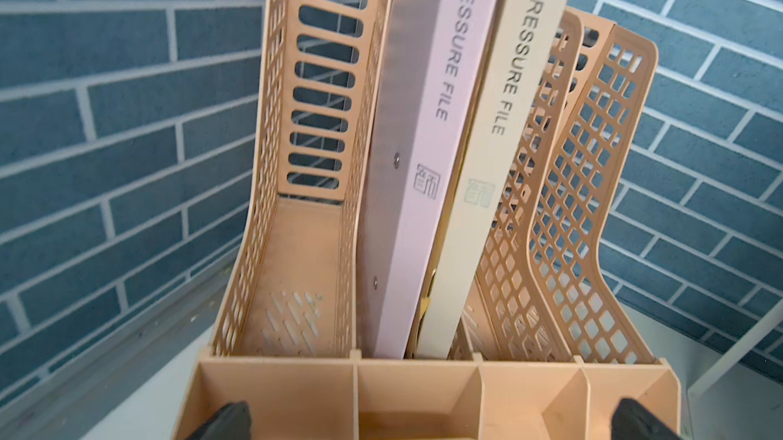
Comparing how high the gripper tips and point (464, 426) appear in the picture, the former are higher.
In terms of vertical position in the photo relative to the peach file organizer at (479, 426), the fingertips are further up.
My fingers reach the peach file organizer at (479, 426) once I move 32mm to the right, 142mm down and 86mm forward.
